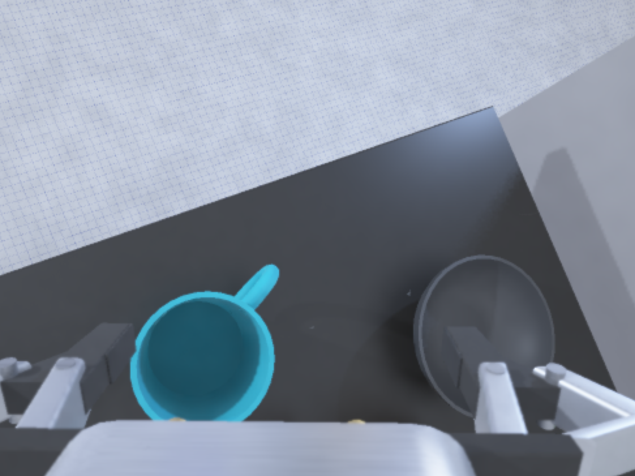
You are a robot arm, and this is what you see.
Q1. What is the direct line distance between the mug at 206,355 and the bowl at 488,308, in centimetres? Number only.
A1. 25.9

Q2. what is distance of the mug at 206,355 to the camera
Answer in centimetres. Number only.
A2. 34.0

Q3. how far is it pixel 218,136 to pixel 18,41
Answer in centimetres. Number only.
A3. 44.9

Q4. Compute the depth of the bowl at 488,308 in camera coordinates. Answer in centimetres. Number only.
A4. 42.1

Q5. Between pixel 595,114 and pixel 94,176, which is at greater depth?
A5. pixel 94,176

Q6. distance from camera to pixel 18,41, in centimetres? Number only.
A6. 94.7

Q7. How far does pixel 295,227 lie from the point of view of this shot, in centimetres? Number only.
A7. 38.1

